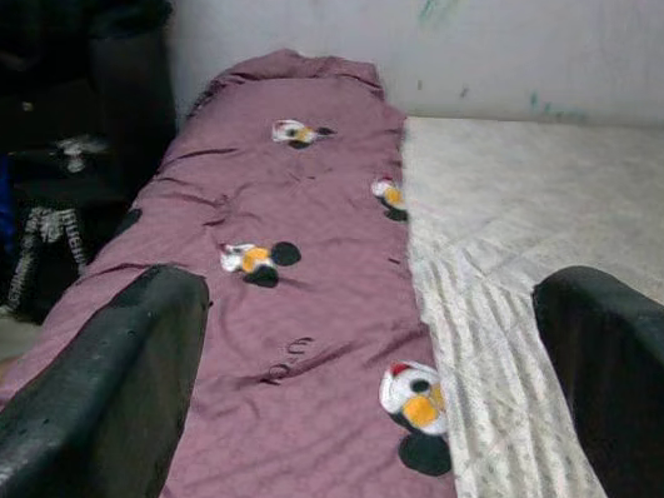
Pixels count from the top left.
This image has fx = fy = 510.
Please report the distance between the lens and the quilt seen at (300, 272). Close to 72.1 cm.
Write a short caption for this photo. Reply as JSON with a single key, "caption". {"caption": "A purple blanket with cartoon characters lies beside a pale patterned cover, seen between two dark gripper fingers."}
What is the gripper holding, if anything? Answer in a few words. Nothing, it's open and empty.
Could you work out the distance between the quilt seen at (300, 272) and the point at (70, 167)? They're about 68.2 cm apart.
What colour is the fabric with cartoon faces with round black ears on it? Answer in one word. Purple
